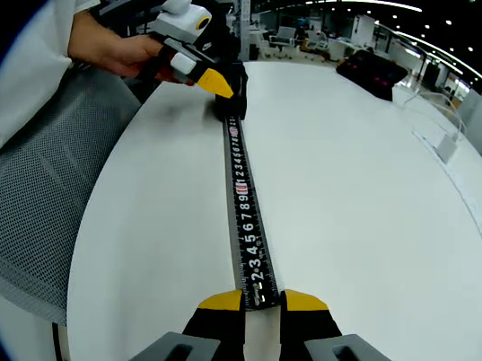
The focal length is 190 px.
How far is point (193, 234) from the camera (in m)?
0.146
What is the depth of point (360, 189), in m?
0.182
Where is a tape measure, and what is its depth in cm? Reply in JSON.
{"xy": [252, 259], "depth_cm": 12.9}
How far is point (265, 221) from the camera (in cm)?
16.0
